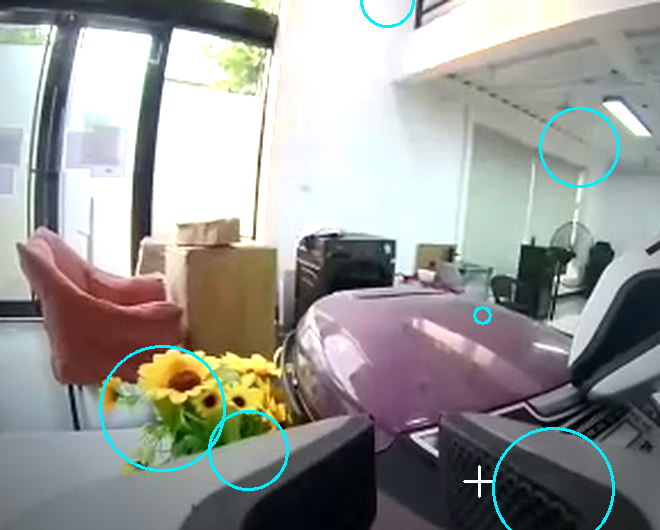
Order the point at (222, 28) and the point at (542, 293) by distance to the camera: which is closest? The point at (222, 28)
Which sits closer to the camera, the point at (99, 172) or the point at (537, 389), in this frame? The point at (537, 389)
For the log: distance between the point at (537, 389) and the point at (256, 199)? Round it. Roughly 10 ft
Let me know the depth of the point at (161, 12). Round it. Roughly 8 ft
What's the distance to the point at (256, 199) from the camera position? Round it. Roughly 10 ft
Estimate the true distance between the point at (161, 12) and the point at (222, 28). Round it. Roughly 2 ft
